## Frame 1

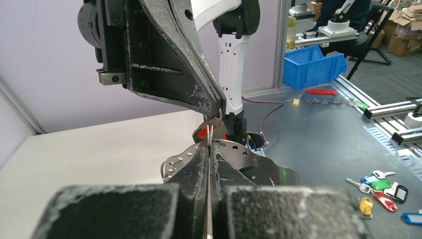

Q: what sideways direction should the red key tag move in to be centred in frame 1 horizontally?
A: left
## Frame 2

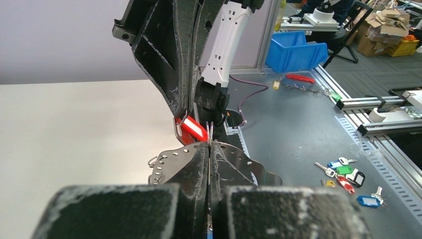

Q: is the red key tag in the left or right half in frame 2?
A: right
